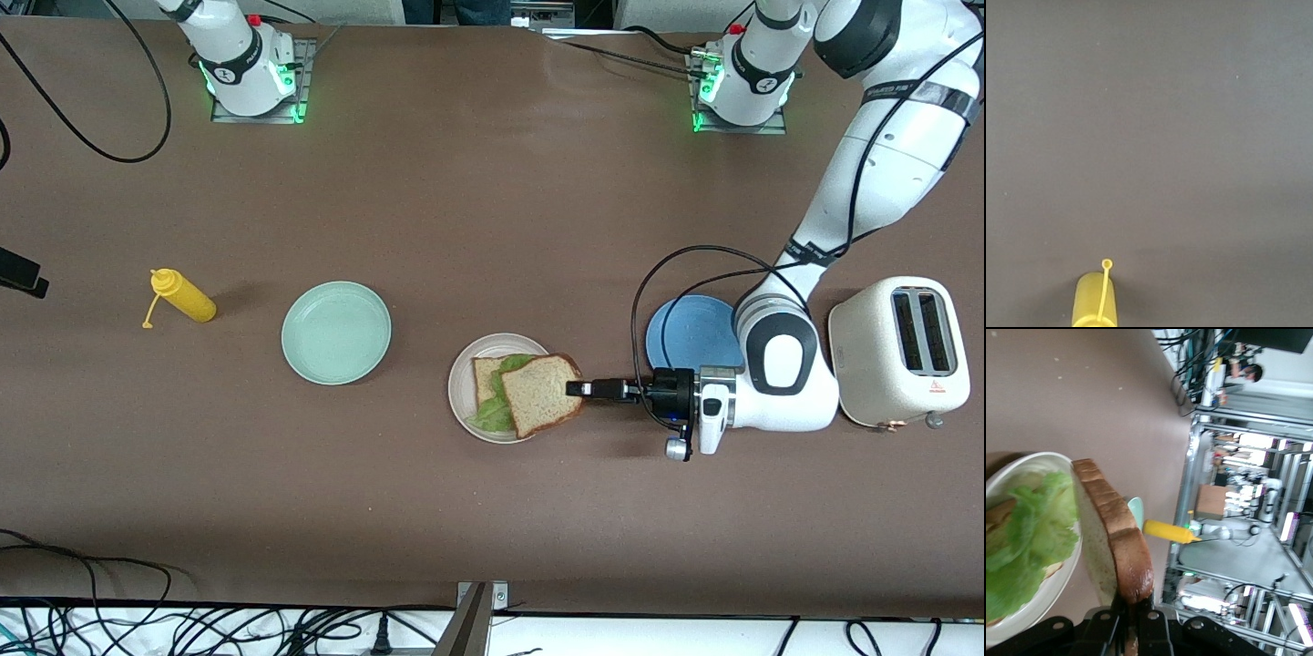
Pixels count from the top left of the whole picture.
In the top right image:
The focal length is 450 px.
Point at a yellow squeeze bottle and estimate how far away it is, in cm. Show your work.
Location: (1094, 321)
Opposite edges: (1071, 312), (1117, 309)
Size in the image = √((1117 − 1071)² + (312 − 309)²) = 46 px
Real size ≈ 4.9 cm
Depth = focal length × real size / size in the image = 450 × 4.9 / 46 = 47.9 cm
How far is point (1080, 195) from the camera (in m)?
0.56
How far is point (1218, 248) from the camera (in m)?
0.57
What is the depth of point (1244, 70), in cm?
53.7
